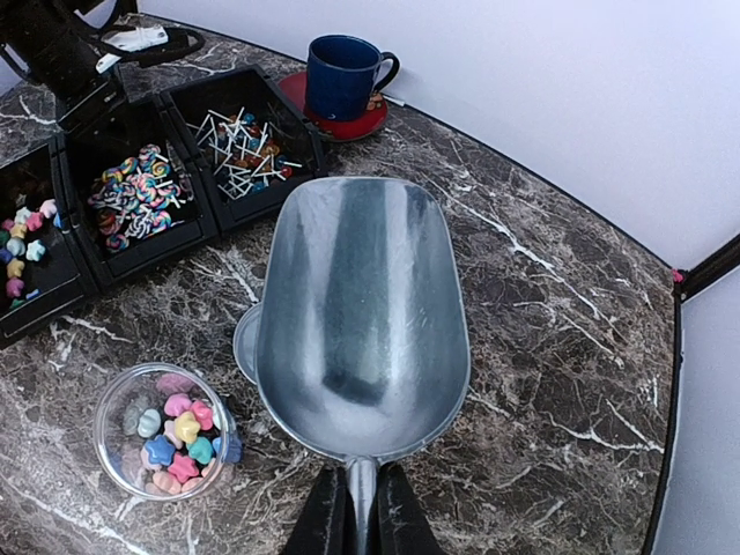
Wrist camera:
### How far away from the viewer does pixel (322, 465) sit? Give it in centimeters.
29.3 cm

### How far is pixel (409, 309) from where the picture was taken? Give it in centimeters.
12.4 cm

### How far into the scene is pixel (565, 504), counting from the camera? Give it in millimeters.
302 mm

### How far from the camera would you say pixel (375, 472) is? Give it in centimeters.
8.1 cm

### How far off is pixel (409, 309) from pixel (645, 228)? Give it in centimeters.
57.4 cm

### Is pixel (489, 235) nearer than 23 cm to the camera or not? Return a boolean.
false

